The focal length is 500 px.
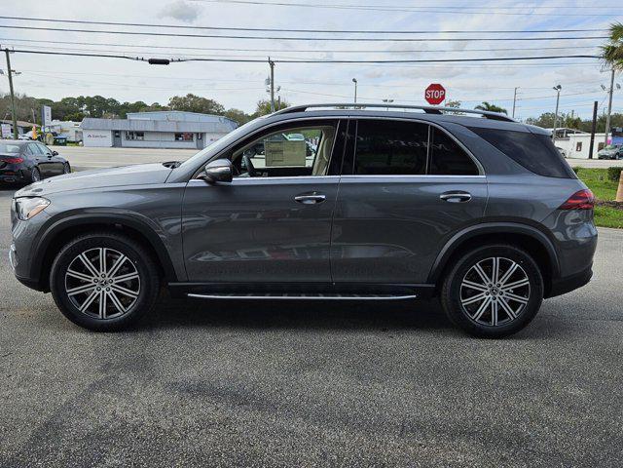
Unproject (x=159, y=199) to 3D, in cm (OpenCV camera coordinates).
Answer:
(-119, -27, 394)

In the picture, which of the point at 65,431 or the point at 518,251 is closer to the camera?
the point at 65,431

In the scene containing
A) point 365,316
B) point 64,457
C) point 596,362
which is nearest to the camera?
point 64,457

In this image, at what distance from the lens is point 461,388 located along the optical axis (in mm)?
3314

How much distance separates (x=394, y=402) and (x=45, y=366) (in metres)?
2.40

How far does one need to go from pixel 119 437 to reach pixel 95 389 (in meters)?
0.61

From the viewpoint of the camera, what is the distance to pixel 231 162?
403 centimetres

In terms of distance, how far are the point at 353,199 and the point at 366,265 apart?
541 mm

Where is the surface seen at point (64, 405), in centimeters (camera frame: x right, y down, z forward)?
(-147, 102, 300)

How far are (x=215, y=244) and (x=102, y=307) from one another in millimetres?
1077

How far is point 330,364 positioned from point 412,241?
1.16 metres

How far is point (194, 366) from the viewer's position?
11.7 feet

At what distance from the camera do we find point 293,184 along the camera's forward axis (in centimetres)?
399

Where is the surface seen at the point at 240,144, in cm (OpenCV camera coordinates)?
(-58, -73, 412)

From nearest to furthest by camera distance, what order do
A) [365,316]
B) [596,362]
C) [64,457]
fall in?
[64,457] < [596,362] < [365,316]

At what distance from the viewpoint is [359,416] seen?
9.67 ft

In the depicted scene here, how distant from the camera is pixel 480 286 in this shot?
4.12 m

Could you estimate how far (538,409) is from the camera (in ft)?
10.1

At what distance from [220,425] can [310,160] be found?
2828mm

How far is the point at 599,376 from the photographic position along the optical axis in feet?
11.6

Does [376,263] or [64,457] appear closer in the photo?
[64,457]

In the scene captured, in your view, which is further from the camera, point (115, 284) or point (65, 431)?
point (115, 284)

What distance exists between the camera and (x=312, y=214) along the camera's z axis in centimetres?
395
